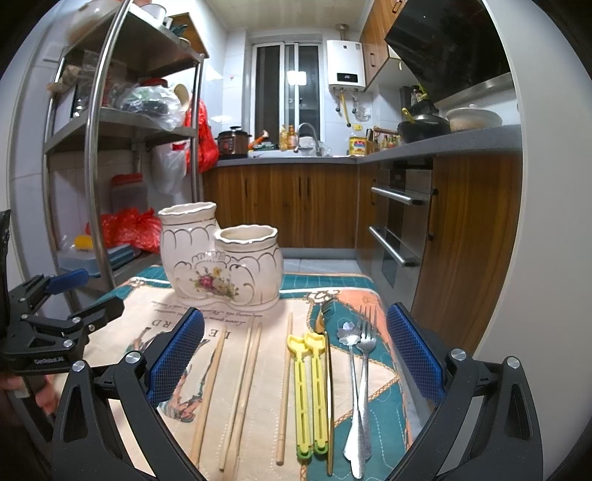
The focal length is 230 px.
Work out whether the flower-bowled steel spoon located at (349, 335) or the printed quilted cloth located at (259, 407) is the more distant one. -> The flower-bowled steel spoon.
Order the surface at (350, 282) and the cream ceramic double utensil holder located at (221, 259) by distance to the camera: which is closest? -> The cream ceramic double utensil holder located at (221, 259).
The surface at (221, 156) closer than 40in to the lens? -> No.
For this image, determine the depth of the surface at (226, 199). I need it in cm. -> ~169.6cm.
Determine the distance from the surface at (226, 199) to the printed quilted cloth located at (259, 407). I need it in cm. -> ~170.0cm.
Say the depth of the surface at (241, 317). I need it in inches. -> ~10.8in.
